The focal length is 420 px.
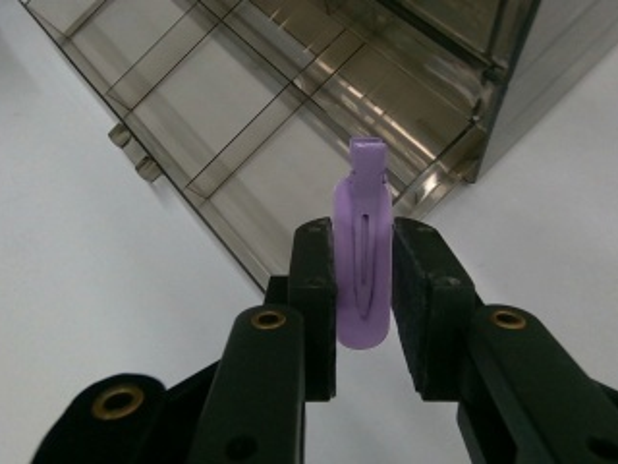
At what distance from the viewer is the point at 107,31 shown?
0.799 ft

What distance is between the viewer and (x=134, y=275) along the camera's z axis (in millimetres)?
199

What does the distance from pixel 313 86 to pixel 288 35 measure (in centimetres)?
3.4

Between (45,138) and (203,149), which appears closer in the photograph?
(203,149)

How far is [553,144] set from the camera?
6.48 inches

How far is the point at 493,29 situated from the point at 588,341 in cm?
11.4

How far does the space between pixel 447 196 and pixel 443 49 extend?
67 mm

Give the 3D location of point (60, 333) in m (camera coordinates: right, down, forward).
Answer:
(-0.116, 0.048, 0.202)

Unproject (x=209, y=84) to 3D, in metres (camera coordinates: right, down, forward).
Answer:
(-0.050, -0.075, 0.215)

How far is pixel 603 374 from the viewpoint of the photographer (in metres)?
0.14

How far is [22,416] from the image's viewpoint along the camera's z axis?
19.5 cm

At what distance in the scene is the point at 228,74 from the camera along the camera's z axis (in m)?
0.21

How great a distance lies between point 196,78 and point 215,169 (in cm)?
5.4

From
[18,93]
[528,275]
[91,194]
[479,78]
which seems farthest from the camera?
[18,93]

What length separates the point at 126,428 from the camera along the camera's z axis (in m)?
0.05

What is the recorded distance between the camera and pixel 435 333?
0.242ft

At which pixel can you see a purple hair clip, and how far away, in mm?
(362, 261), 92 mm

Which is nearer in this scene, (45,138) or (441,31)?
(441,31)
